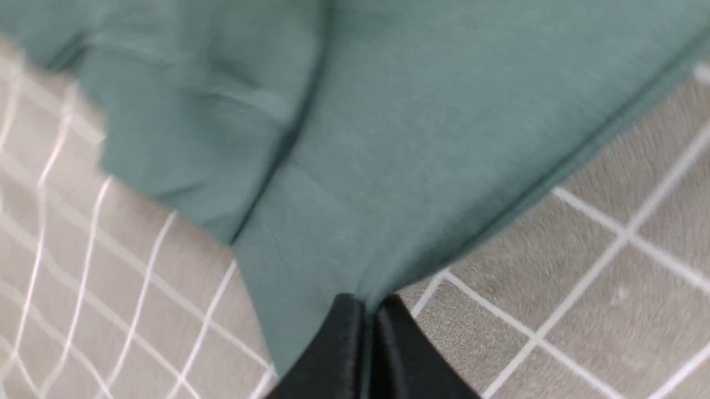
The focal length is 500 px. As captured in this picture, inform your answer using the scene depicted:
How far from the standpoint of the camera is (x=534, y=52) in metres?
0.17

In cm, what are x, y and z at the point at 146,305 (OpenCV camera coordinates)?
(-11.2, 5.3, 26.6)

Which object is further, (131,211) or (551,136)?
(131,211)

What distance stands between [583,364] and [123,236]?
0.22 m

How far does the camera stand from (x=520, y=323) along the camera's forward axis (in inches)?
7.55

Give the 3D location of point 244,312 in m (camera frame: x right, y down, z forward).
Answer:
(-0.055, 0.052, 0.241)

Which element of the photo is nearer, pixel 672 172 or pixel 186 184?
pixel 672 172

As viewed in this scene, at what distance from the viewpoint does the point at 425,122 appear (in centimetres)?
18.1

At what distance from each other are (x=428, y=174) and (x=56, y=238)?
0.22 meters

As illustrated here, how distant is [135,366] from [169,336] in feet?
0.12

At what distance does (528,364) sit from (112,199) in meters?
0.21

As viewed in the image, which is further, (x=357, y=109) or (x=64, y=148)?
(x=64, y=148)

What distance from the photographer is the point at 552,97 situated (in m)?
0.16

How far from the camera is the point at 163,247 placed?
251 millimetres

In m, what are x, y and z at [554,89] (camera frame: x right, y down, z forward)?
(0.064, -0.038, 0.163)

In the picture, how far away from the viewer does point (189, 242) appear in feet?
0.80

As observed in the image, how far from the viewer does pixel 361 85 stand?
187mm

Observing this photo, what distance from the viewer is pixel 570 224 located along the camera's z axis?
17.6 cm

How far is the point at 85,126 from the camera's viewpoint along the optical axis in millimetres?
253

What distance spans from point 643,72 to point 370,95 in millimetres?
89
